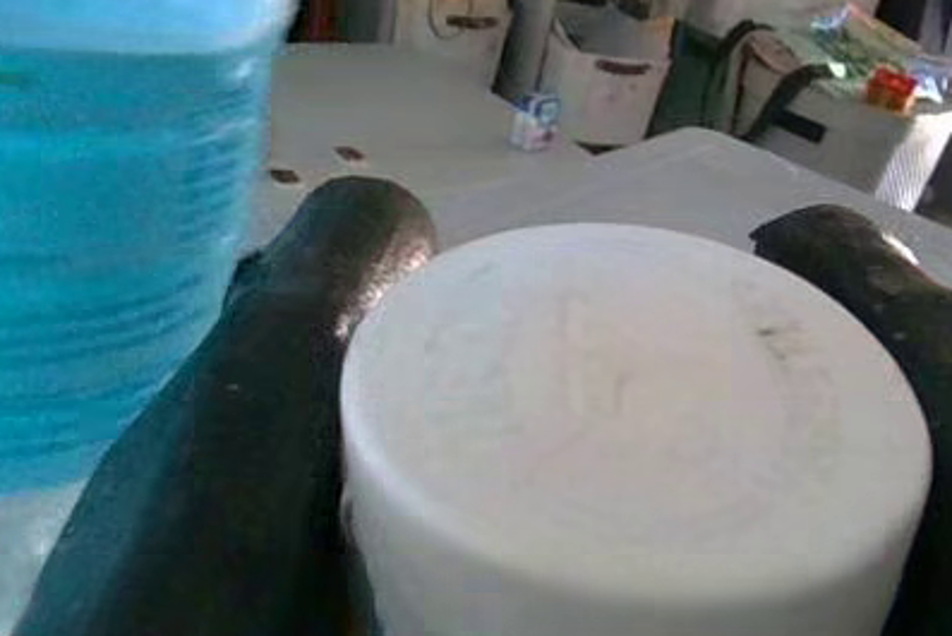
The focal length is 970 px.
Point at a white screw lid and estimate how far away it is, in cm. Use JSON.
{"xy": [636, 450], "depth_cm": 5.6}
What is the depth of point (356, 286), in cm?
7.2
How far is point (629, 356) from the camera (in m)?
0.061
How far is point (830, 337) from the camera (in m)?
0.064
